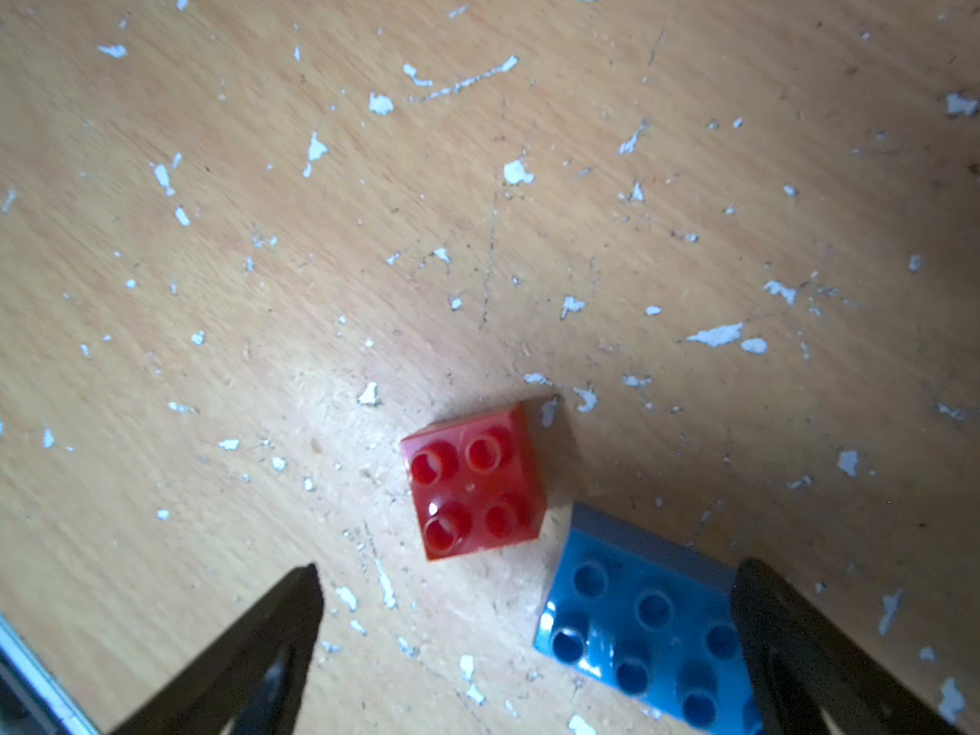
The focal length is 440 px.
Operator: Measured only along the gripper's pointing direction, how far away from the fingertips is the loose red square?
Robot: 1.0 inches
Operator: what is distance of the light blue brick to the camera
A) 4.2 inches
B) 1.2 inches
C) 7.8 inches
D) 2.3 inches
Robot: A) 4.2 inches
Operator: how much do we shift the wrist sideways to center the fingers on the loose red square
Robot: Left: 0.5 inches
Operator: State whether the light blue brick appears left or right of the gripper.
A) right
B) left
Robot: A) right
